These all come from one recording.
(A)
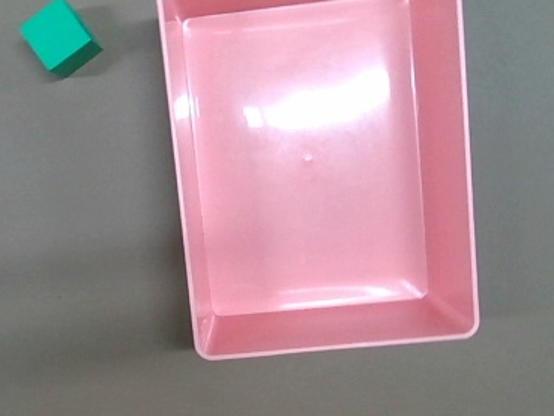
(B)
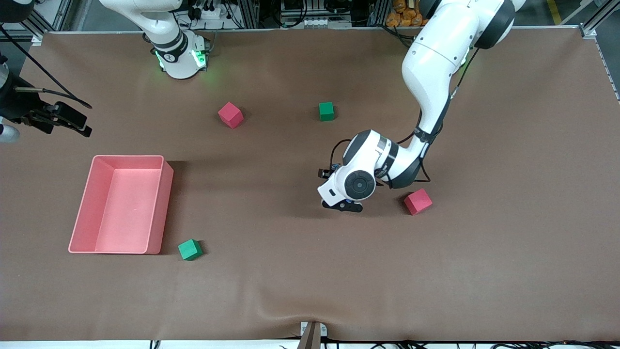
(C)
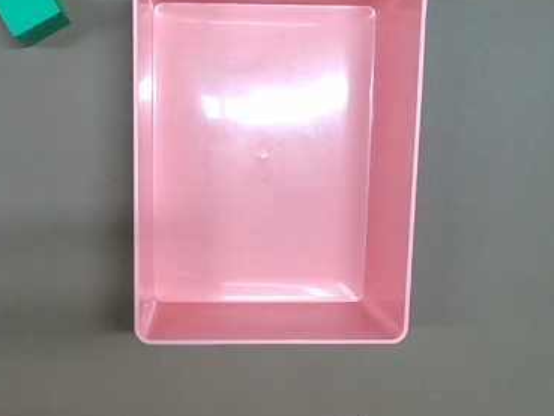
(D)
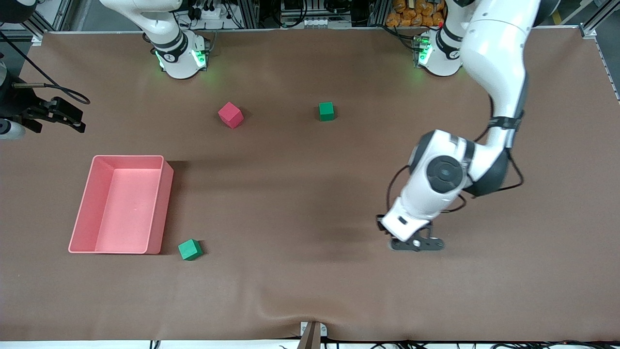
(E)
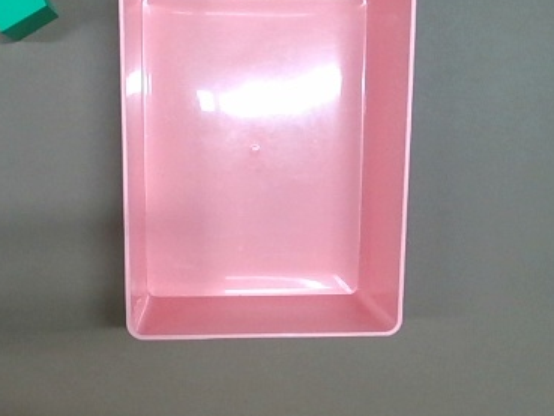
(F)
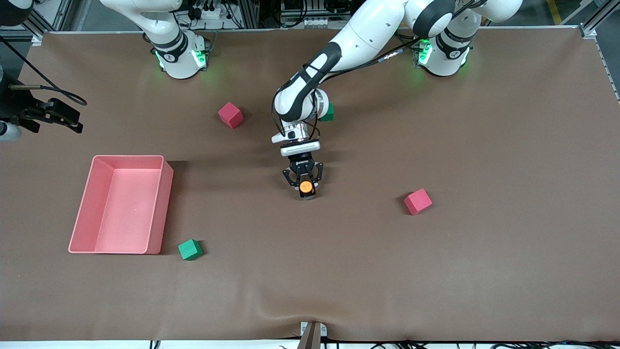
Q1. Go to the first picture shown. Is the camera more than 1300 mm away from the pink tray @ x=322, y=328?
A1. Nope

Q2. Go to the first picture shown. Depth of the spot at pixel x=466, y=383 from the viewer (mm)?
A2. Approx. 611 mm

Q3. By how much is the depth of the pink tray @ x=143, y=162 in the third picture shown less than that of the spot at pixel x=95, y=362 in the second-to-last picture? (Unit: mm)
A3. 80 mm

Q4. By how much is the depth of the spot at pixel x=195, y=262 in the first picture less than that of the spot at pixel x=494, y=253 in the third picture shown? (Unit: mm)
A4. 117 mm

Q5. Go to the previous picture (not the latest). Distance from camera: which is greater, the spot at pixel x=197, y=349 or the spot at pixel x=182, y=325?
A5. The spot at pixel x=197, y=349

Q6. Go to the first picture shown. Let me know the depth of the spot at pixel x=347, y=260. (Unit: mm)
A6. Approx. 591 mm

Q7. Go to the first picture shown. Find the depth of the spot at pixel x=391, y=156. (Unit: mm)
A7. Approx. 583 mm

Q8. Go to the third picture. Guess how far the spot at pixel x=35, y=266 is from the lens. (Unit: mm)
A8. Approx. 565 mm

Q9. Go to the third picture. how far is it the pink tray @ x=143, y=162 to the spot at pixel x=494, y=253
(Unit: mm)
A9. Approx. 375 mm

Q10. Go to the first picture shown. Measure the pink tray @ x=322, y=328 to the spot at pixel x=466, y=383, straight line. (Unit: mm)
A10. Approx. 180 mm

